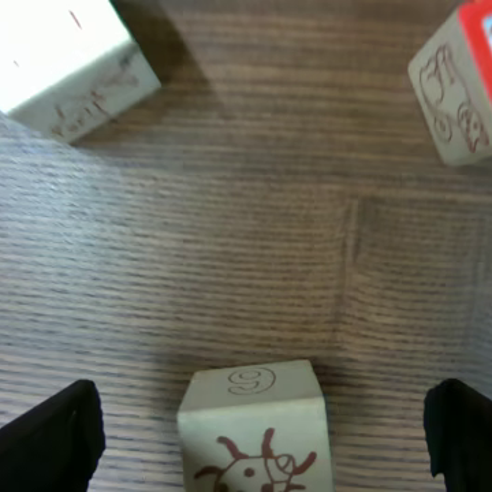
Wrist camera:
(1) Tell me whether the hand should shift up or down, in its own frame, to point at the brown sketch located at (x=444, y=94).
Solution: Move up.
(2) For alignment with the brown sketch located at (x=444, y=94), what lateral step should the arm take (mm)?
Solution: Probably 42 mm to the right.
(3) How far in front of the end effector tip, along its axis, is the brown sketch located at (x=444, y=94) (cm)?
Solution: Approx. 4.0 cm.
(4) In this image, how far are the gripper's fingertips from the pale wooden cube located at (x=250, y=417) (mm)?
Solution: Looks like 7 mm.
